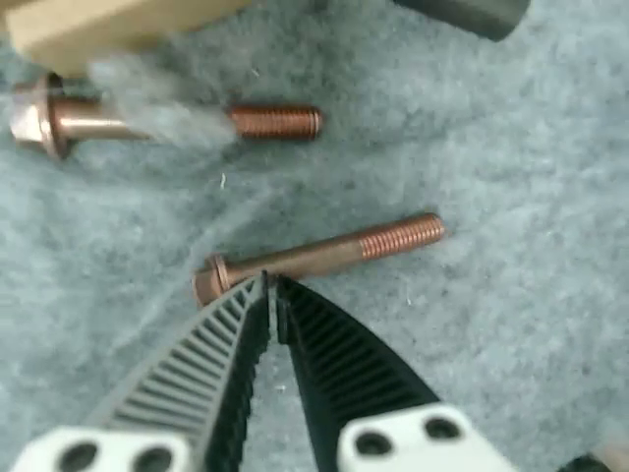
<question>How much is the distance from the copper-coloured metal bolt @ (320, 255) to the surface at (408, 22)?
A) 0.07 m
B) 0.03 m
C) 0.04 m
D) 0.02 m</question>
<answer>A</answer>
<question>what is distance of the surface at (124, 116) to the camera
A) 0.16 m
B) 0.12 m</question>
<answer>B</answer>
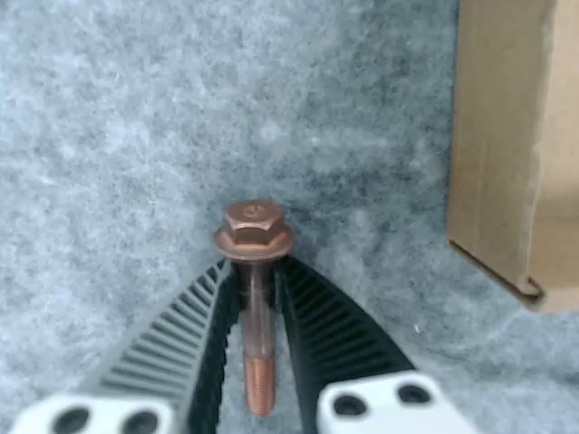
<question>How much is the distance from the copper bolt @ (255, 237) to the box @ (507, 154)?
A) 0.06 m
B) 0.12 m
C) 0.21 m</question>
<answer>A</answer>
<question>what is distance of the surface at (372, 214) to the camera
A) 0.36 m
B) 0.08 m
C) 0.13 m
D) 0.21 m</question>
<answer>C</answer>
